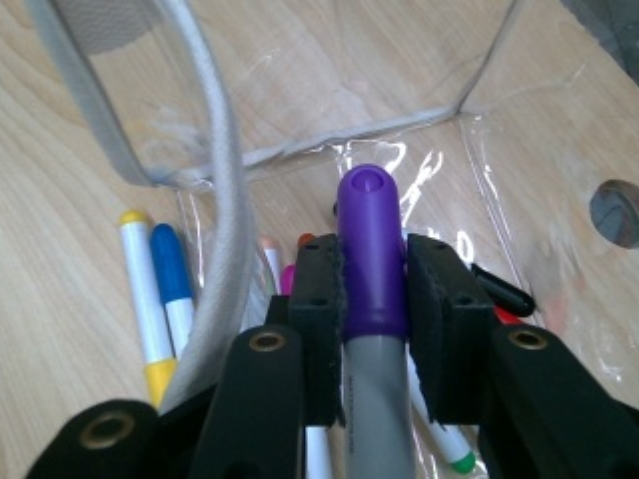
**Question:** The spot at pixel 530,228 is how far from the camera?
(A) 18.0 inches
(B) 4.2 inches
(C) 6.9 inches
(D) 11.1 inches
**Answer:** D

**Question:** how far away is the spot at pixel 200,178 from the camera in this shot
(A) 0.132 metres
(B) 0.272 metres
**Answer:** B

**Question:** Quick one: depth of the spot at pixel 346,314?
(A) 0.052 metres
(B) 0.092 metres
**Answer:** B

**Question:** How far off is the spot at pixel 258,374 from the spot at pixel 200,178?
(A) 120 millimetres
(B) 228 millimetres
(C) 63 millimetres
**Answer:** B

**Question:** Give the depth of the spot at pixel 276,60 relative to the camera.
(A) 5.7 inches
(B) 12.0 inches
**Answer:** B

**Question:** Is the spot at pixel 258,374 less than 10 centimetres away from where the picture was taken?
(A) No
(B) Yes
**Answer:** B

